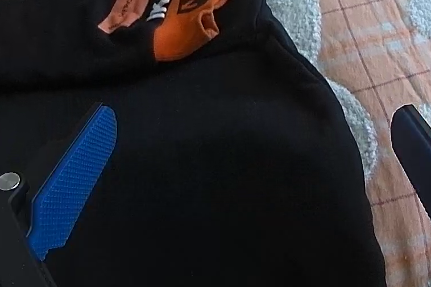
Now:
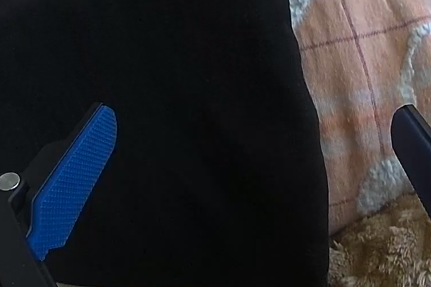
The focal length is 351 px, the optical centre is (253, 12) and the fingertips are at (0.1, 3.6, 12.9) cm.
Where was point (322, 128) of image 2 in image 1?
[386, 264]
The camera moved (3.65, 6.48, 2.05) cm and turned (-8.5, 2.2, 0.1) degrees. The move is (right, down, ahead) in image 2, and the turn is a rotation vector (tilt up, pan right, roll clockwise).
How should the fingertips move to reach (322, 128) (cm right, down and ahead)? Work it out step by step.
In image 1: (386, 264)
Lens distortion: too large to triangulate
Depth: about 14.7 cm
Right of the camera: about 3.1 cm
Down from the camera: about 5.1 cm
From the fingertips = (right, down, depth) - fingertips = (3.1, 5.1, 14.7) - (0.1, 3.6, 12.9) = (3.0, 1.5, 1.8) cm
Between the fingers? no
